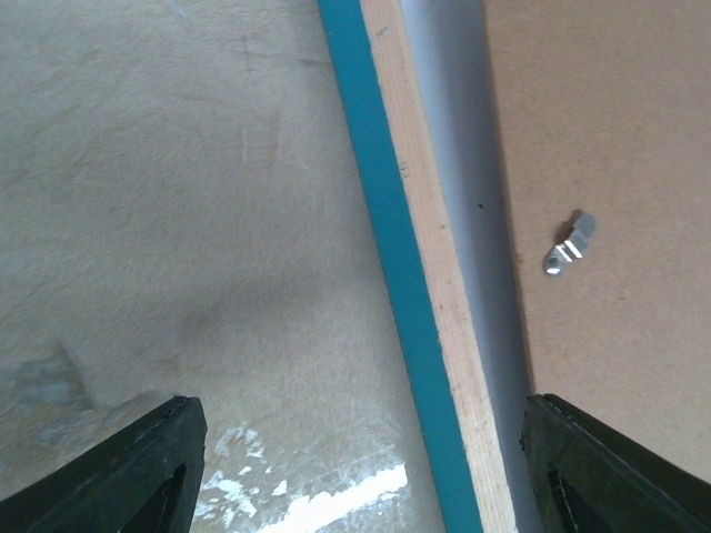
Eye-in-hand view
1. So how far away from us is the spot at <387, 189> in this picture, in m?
Approximately 0.129 m
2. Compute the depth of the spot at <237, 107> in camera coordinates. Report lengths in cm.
Approximately 11.9 cm
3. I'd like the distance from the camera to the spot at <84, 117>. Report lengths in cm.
Approximately 10.2 cm
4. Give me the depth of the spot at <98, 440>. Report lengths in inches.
Approximately 4.0 in
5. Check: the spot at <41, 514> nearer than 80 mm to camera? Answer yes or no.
Yes
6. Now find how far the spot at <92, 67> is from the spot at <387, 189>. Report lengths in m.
Approximately 0.081 m
